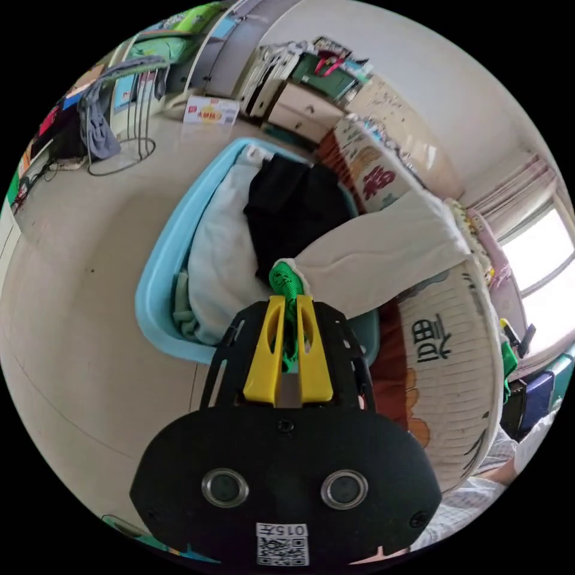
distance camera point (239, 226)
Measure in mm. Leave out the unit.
438
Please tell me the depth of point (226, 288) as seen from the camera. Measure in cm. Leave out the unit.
37.4
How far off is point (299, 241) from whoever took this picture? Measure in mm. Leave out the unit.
417
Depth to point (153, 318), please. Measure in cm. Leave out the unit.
23.5
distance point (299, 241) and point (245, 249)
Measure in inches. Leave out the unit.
5.6
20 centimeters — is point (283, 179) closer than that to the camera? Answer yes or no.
no
